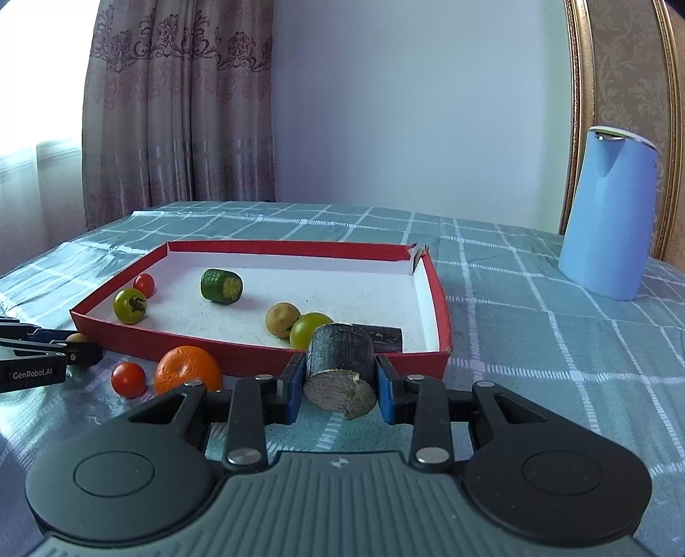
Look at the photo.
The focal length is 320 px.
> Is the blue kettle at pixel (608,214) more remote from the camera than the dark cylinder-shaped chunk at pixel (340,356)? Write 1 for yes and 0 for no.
1
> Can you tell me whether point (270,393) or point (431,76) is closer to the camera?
Point (270,393)
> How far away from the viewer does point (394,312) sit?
About 295 millimeters
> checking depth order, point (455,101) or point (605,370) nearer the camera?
Point (605,370)
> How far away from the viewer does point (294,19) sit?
About 1058 millimeters
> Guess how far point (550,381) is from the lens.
About 201 millimeters
